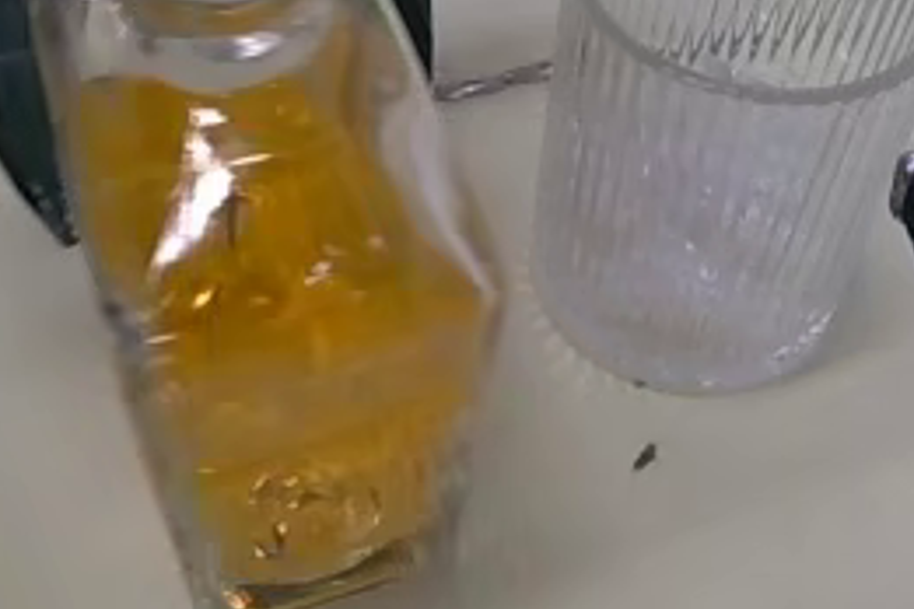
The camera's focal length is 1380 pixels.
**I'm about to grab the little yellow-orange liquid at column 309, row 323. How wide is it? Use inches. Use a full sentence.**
The span of the little yellow-orange liquid at column 309, row 323 from edge to edge is 2.1 inches.

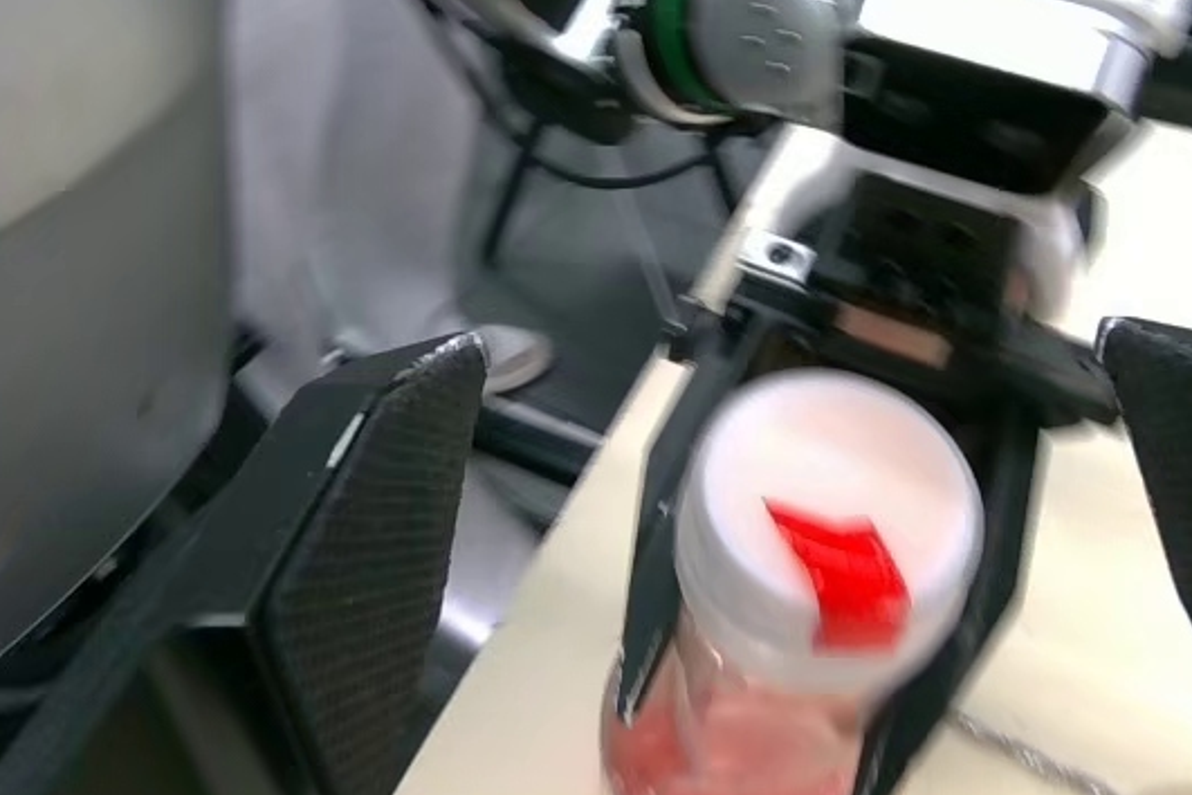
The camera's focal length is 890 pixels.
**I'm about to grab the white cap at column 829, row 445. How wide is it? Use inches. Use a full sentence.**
The span of the white cap at column 829, row 445 from edge to edge is 1.5 inches.

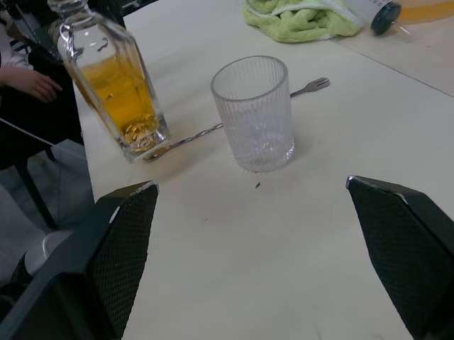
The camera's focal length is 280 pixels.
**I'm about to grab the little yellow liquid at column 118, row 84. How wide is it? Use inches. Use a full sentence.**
The span of the little yellow liquid at column 118, row 84 from edge to edge is 1.8 inches.

